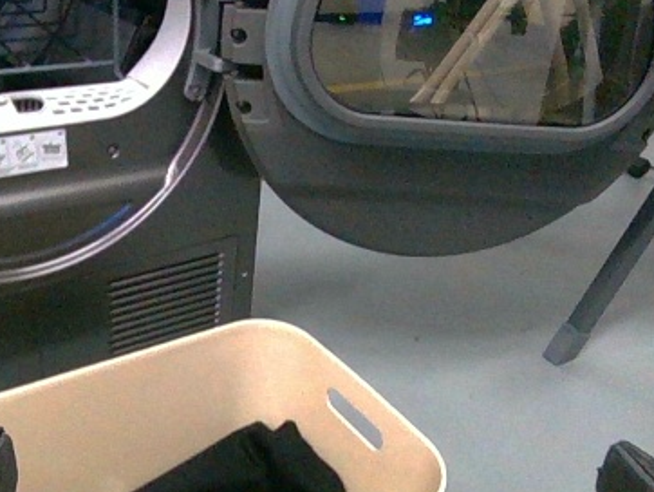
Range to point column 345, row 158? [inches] 33.1 inches.
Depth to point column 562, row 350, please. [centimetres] 106.3 centimetres.
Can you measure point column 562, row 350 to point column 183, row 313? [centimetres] 54.8 centimetres.
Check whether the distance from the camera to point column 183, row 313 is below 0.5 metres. No.
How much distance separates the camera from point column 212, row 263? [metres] 0.869 metres.
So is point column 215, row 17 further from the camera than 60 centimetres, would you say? Yes.
